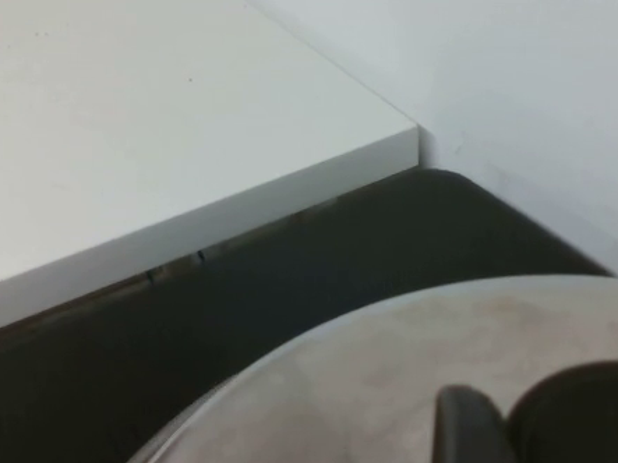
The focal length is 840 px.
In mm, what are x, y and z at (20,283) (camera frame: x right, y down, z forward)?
(-175, 32, 511)

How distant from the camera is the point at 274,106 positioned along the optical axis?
0.65 meters

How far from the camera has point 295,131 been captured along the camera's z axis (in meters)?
0.62

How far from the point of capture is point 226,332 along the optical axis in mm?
450

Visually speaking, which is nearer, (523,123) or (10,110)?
(523,123)

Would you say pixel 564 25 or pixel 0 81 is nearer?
pixel 564 25

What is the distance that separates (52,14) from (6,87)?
6.05 inches

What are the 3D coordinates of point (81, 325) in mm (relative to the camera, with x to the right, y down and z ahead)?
(-124, 52, 462)

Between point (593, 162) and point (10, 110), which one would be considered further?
point (10, 110)

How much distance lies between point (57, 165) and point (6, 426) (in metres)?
0.24

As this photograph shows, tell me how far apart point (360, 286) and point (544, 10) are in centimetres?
18.3

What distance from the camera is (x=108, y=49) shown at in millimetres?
753

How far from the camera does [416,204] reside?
1.752 ft

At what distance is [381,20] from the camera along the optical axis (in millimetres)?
617

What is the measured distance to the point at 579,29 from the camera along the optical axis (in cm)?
45.5

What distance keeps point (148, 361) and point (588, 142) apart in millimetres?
269

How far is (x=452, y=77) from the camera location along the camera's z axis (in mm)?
565
